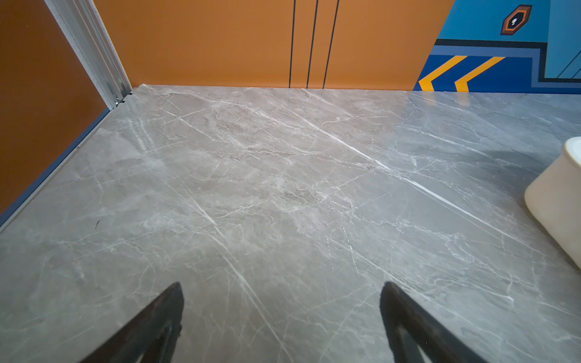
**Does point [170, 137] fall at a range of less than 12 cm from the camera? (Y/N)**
N

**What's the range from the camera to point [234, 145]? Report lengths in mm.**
around 278 mm

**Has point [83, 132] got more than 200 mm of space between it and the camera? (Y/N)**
Y

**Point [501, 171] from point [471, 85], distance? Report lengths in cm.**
around 29.0 cm

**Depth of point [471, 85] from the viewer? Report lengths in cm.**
around 45.1 cm

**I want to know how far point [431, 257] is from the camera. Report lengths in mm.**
around 184 mm

